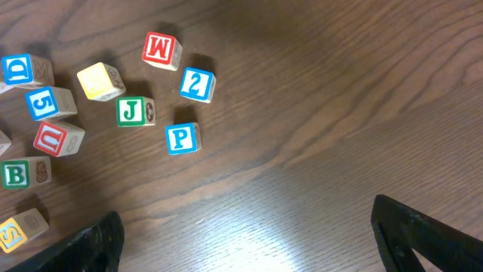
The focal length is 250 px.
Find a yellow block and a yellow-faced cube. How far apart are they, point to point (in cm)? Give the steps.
Yellow block: pixel (12, 235), depth ≈ 26.4 cm
Yellow-faced cube: pixel (99, 78), depth ≈ 25.3 cm
Gap in the image plane ≈ 19.6 cm
Depth gap = 26.4 - 25.3 = 1.1 cm
Distance = √(gap in the image plane² + depth gap²) = √(19.6² + 1.1²) = 19.6 cm
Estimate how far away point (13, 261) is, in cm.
29.6
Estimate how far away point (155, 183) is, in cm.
28.8
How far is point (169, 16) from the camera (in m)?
0.278
